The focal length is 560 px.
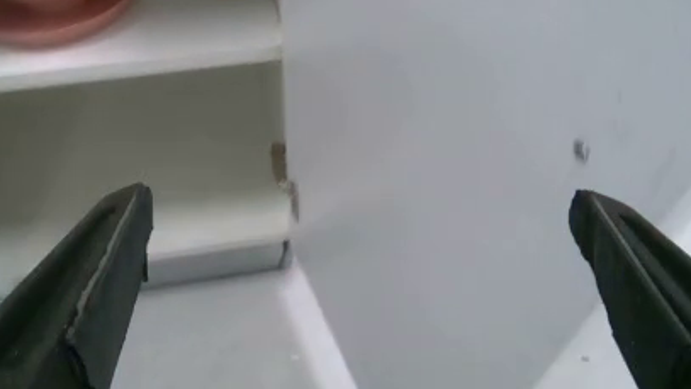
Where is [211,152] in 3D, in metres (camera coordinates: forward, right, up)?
(0.834, -0.204, 0.062)

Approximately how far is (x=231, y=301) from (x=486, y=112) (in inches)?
24.65

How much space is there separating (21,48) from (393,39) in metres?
0.38

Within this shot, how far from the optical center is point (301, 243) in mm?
732

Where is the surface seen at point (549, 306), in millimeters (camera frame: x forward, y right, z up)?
(272, 99, -55)

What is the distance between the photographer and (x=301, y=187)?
659 mm

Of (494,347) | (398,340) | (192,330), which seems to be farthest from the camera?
(192,330)

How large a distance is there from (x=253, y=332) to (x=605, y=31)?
0.68 meters

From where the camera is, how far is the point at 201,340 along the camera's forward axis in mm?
770

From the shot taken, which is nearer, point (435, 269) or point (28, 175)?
point (435, 269)

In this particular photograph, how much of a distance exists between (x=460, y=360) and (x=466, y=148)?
0.16 metres

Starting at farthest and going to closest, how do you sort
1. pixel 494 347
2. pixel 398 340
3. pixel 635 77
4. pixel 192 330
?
pixel 192 330 → pixel 398 340 → pixel 494 347 → pixel 635 77

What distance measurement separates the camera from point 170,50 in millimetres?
535

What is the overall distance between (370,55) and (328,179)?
0.19 m

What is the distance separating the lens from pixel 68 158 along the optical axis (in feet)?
2.66

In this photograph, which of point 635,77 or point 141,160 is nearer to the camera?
point 635,77

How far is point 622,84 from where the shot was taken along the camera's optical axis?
0.650 feet

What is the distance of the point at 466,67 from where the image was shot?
28.1 centimetres

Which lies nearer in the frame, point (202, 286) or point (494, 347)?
point (494, 347)

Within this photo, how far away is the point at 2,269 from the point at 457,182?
0.60m

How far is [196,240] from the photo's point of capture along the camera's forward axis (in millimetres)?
723

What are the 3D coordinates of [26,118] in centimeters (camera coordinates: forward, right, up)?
(86.5, -51.0, 12.1)

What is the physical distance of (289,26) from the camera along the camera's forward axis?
0.53m
